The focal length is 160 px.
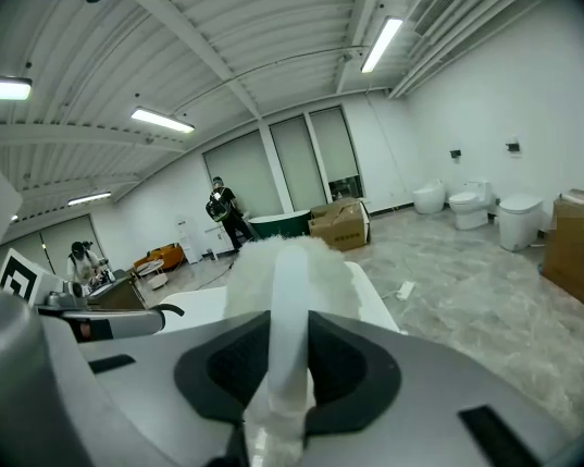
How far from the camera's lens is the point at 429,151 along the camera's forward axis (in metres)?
2.59

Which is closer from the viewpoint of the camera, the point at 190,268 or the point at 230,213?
the point at 230,213

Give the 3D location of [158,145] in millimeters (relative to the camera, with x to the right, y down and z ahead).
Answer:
(-2516, -1648, 2333)

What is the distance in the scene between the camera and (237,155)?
3410mm

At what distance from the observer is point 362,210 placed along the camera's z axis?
82.41 inches

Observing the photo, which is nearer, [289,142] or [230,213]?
[230,213]

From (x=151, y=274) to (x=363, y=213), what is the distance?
16.059 ft

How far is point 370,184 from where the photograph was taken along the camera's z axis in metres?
3.26

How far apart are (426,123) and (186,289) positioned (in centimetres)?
556.3

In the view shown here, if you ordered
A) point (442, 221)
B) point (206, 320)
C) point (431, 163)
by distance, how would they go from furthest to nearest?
point (431, 163) > point (442, 221) > point (206, 320)

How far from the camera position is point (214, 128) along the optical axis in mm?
2998

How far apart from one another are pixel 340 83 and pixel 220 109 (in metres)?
2.28

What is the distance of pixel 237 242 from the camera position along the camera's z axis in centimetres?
320.1

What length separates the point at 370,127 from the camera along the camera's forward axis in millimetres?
2956

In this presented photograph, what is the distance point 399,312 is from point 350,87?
3.96 m

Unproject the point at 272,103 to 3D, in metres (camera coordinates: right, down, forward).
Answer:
(-0.403, -2.669, 2.829)

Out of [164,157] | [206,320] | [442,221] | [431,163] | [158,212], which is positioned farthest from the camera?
[158,212]

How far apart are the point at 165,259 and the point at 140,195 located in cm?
209.2

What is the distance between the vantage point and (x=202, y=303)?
105.2cm

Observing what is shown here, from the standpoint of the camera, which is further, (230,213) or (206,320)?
(230,213)

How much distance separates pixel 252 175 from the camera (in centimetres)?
349.9

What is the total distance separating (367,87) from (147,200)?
619.5 cm

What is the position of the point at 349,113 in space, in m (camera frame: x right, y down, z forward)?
(1.246, -2.577, 2.945)
